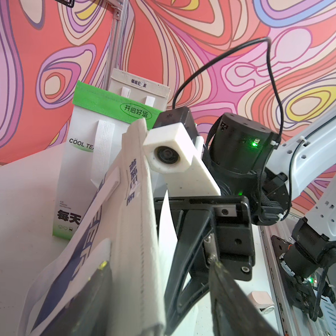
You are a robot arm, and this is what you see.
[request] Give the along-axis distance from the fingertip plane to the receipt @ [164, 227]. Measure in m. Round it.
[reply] 0.04 m.
